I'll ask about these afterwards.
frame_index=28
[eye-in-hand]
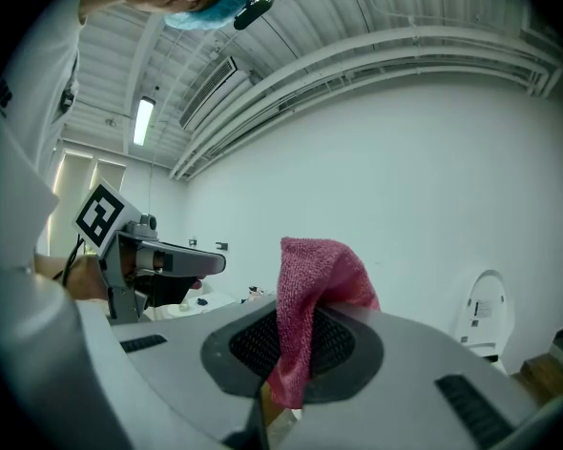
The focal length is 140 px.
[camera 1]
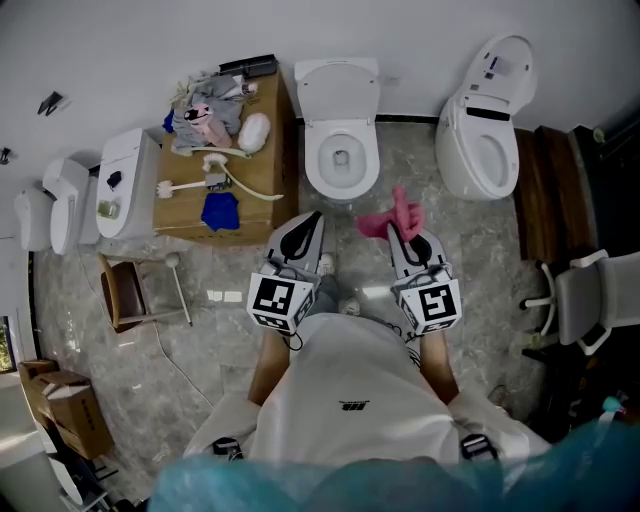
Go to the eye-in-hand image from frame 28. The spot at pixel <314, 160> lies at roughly 120.5 cm from the camera.
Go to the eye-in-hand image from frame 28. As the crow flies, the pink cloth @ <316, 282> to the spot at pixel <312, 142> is 145.5 cm.
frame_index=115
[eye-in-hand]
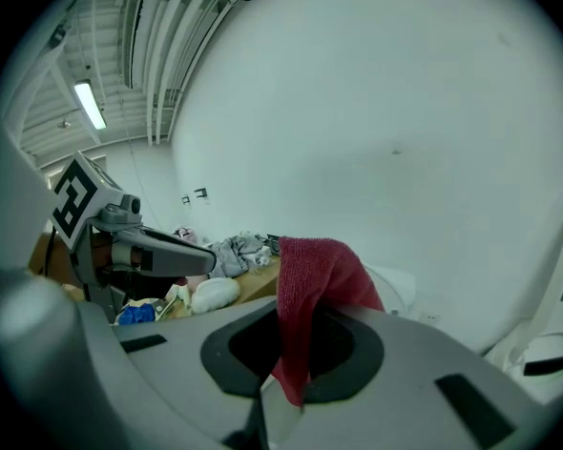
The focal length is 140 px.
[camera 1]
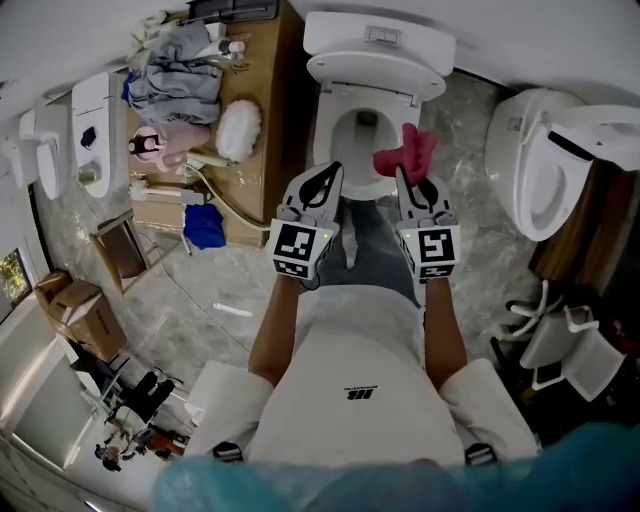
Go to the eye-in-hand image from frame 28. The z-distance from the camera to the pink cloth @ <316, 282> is 7.5 cm.
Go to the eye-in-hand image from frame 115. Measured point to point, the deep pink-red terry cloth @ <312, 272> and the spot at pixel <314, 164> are 53.8 cm apart.
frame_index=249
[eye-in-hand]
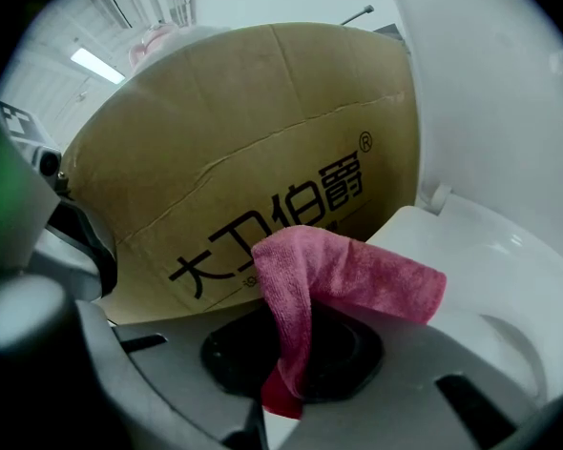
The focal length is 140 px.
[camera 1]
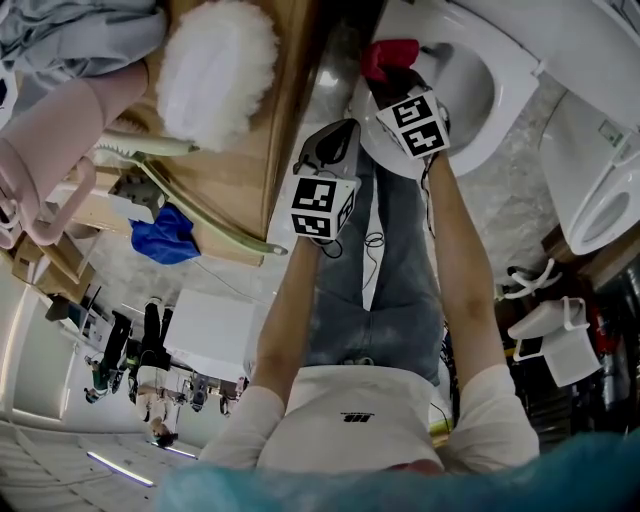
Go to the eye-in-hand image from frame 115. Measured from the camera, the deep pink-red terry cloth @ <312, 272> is 8.1 cm away.
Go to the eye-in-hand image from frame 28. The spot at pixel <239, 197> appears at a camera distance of 182.4 cm.
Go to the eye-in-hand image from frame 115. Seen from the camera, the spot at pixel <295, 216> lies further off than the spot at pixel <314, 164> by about 15.6 cm.
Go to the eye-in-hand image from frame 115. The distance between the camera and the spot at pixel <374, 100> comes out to 30.4 cm.
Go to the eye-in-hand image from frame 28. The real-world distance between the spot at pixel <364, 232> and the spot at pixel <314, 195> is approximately 49.5 cm.
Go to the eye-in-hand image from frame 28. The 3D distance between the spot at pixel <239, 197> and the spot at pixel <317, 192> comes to 107.1 cm.
